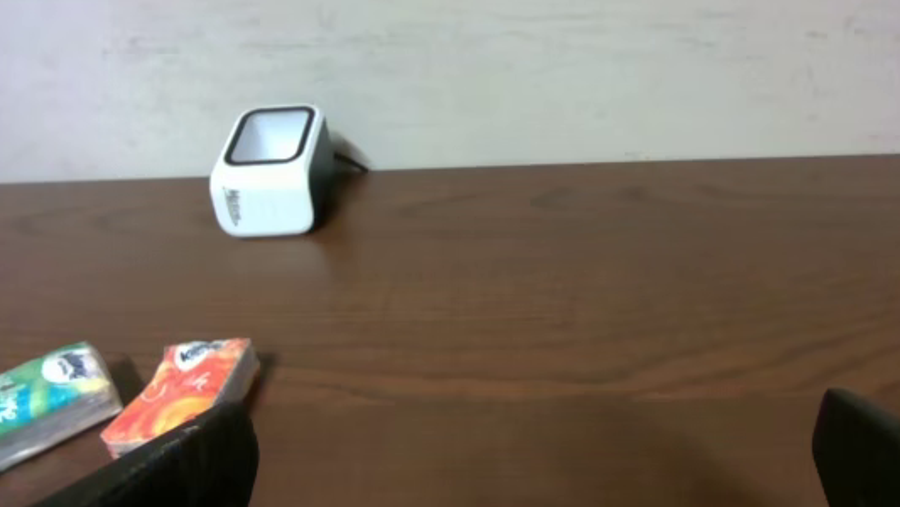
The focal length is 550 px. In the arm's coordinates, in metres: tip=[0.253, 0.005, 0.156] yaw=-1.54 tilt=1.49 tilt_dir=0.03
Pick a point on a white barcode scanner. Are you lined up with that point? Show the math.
White barcode scanner: at (272, 171)
Spot straight below the gripper: below the picture
Error right in the picture ≈ -0.225 m
Error up in the picture ≈ 0.378 m
Picture right, in the arm's axes = (cos(yaw), sin(yaw)) = (cos(-1.54), sin(-1.54)) = (0.031, -1.000)
Picture up, in the arm's axes = (-sin(yaw), cos(yaw)) = (1.000, 0.031)
Move = error right · picture right + error up · picture up = -0.225 · (0.031, -1.000) + 0.378 · (1.000, 0.031) = (0.371, 0.237) m
Goal = tip + move = (0.253, 0.005) + (0.371, 0.237) = (0.624, 0.242) m
Length of the move = √(0.371² + 0.237²) = 0.440 m
Lined up (within 0.02 m)? 0.440 ≥ 0.02, so no
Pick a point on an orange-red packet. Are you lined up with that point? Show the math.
Orange-red packet: at (205, 370)
Spot straight below the gripper: below the picture
Error right in the picture ≈ -0.187 m
Error up in the picture ≈ 0.167 m
Picture right, in the arm's axes = (cos(yaw), sin(yaw)) = (cos(-1.54), sin(-1.54)) = (0.031, -1.000)
Picture up, in the arm's axes = (-sin(yaw), cos(yaw)) = (1.000, 0.031)
Move = error right · picture right + error up · picture up = -0.187 · (0.031, -1.000) + 0.167 · (1.000, 0.031) = (0.161, 0.192) m
Goal = tip + move = (0.253, 0.005) + (0.161, 0.192) = (0.414, 0.197) m
Length of the move = √(0.161² + 0.192²) = 0.251 m
Lined up (within 0.02 m)? 0.251 ≥ 0.02, so no
